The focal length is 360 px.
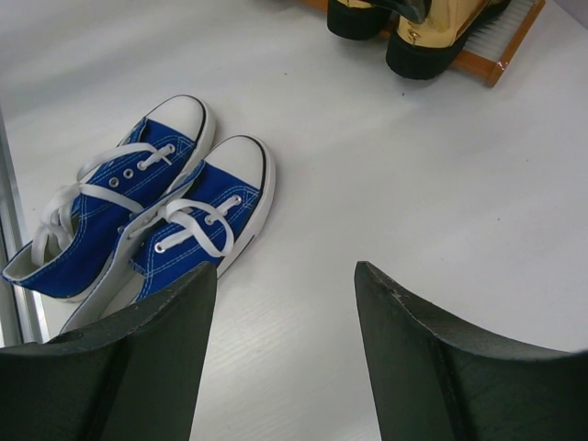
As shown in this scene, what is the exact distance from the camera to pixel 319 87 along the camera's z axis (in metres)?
0.435

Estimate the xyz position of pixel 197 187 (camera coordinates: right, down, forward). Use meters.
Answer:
(-0.091, -0.034, 0.339)

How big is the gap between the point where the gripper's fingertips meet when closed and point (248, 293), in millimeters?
209

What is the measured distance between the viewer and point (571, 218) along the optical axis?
1.166ft

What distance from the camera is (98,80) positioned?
463 millimetres

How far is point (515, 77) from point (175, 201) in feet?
1.352

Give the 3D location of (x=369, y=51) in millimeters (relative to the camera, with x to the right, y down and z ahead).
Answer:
(96, -216, 450)

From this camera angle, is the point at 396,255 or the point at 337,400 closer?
the point at 337,400

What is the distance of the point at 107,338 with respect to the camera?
0.243 feet

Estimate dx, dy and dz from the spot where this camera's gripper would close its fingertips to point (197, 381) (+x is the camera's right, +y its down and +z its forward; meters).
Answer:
(-0.029, 0.034, -0.027)

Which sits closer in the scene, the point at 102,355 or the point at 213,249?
the point at 102,355

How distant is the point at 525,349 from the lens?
2.64 inches

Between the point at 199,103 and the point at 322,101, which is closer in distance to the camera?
the point at 199,103

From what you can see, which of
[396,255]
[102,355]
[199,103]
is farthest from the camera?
[199,103]

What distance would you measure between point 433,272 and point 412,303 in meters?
0.266

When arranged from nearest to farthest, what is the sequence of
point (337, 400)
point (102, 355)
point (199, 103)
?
point (102, 355) < point (337, 400) < point (199, 103)

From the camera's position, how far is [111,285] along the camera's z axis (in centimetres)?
30.7

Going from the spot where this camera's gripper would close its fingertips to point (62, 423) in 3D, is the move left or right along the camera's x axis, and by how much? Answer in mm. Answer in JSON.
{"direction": "left", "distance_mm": 32}

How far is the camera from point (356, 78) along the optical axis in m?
0.437

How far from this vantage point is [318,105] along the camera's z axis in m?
0.425

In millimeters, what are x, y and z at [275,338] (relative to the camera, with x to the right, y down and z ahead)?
(-17, 106, 332)

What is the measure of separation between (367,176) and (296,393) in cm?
22.5

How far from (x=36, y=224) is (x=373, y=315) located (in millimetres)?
413

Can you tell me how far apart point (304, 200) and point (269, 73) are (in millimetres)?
180

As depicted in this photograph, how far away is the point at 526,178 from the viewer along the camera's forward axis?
37.4 centimetres

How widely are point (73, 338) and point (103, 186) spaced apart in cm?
28.3

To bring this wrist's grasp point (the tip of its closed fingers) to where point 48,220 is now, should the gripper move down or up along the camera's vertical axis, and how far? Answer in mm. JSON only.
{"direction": "up", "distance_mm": 22}
